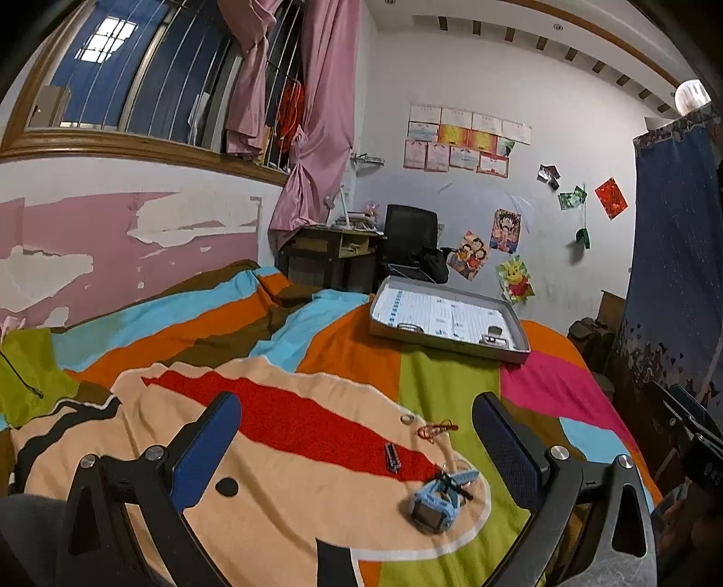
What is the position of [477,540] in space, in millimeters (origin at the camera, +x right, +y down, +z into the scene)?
(129, 243, 204)

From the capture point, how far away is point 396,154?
2221 millimetres

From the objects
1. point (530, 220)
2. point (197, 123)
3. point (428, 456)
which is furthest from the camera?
point (530, 220)

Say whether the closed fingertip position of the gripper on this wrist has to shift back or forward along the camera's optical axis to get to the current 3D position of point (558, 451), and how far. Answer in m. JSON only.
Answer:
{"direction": "back", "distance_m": 0.070}

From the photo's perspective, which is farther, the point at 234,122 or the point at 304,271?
the point at 304,271

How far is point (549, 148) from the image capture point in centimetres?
172.9

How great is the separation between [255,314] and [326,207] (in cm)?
122.9

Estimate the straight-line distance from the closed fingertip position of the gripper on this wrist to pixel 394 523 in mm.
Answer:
213

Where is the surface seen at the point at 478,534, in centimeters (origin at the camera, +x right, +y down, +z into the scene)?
(13.3, 24.1, 21.3)

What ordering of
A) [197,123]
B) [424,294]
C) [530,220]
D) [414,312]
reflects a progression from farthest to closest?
1. [530,220]
2. [197,123]
3. [424,294]
4. [414,312]

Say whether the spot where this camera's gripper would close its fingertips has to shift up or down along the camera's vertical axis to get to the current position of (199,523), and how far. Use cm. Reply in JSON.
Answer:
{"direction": "down", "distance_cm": 16.3}

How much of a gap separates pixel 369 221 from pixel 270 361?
1.816 meters

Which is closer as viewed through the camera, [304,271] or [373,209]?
[304,271]

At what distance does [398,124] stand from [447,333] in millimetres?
2399

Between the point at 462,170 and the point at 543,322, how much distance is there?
153.3 centimetres

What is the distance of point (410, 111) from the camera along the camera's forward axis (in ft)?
6.761

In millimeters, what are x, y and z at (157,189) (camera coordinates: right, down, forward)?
(-678, -425, 691)

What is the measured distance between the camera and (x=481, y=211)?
2117 mm

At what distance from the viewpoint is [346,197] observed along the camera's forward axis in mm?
2313

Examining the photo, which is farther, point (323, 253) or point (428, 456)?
point (323, 253)

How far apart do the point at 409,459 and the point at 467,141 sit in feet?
8.417

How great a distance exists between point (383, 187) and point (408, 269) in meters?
0.949

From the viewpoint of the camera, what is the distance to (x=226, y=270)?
1090 millimetres

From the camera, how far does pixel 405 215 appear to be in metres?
2.168

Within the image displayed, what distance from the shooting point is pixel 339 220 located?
1.999 metres

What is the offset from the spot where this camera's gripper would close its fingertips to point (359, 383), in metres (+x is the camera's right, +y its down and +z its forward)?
(0.004, 0.082, 0.336)

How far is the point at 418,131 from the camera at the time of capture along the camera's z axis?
209.7cm
